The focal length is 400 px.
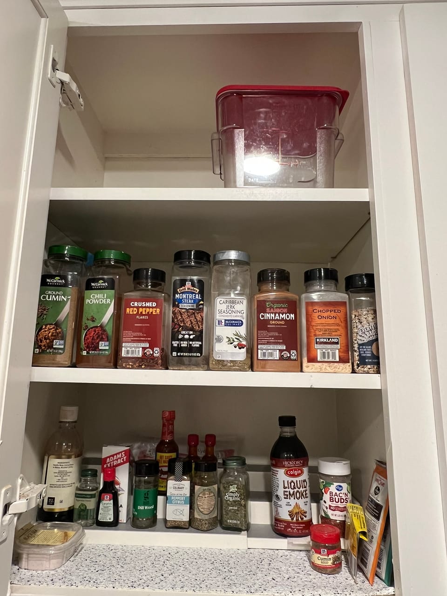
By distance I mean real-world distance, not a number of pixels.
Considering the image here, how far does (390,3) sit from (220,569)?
114 centimetres

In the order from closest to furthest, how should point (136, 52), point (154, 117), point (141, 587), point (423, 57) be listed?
point (141, 587), point (423, 57), point (136, 52), point (154, 117)

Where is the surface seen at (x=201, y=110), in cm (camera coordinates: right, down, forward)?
(-7, -57, 121)

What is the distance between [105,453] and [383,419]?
60 cm

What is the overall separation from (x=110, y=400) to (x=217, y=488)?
45cm

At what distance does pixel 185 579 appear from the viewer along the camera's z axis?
2.17 ft

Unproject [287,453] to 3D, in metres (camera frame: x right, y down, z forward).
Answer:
(0.14, 0.33, 0.84)

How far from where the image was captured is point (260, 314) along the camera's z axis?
784mm

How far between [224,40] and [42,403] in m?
0.96

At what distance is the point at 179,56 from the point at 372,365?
89 centimetres

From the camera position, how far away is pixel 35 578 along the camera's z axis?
663 mm

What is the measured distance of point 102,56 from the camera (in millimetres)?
1025

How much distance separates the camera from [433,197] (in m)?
0.71

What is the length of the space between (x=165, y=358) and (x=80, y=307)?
0.21 meters

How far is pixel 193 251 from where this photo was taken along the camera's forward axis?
842 millimetres

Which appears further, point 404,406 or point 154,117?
point 154,117

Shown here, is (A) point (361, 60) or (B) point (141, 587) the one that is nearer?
(B) point (141, 587)

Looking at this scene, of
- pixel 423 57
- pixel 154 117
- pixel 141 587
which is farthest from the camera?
pixel 154 117

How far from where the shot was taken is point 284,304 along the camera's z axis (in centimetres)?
78

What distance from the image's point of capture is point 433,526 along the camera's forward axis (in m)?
0.62

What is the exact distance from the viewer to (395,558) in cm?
63

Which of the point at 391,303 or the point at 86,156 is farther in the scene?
the point at 86,156

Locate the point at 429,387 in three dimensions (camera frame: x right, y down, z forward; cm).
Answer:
(35, 15, 67)
